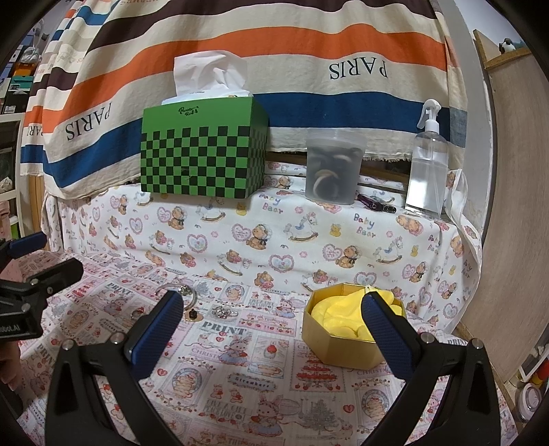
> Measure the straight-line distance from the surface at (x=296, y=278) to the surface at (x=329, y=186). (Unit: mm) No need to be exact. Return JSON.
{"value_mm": 143}
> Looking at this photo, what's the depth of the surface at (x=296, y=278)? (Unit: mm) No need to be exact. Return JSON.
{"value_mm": 310}
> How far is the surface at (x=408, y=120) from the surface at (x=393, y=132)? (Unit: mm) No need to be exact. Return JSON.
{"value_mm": 52}
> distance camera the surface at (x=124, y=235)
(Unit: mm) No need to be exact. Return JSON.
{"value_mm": 334}
